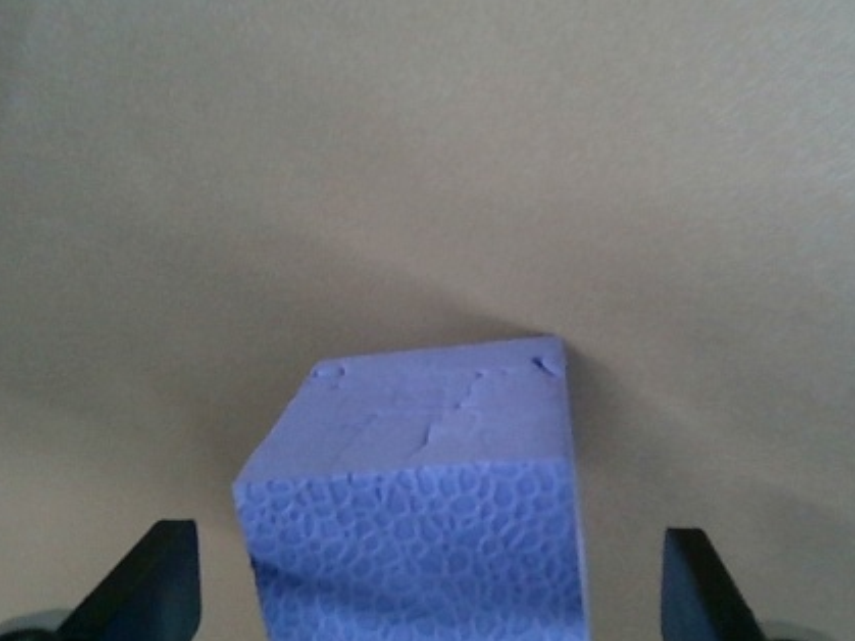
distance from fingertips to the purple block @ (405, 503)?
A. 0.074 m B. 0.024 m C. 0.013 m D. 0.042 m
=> D
